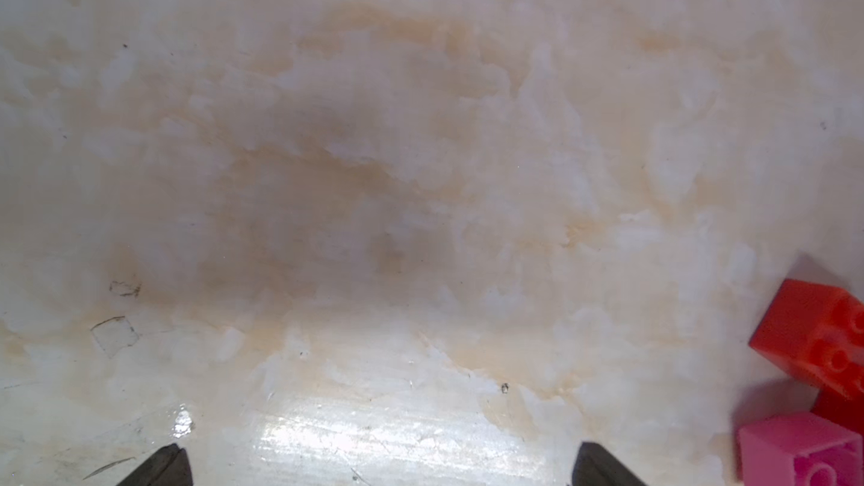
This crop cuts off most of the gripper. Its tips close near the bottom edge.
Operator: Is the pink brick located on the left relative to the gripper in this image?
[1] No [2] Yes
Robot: [1]
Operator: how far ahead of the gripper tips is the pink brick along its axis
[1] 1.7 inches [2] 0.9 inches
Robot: [1]
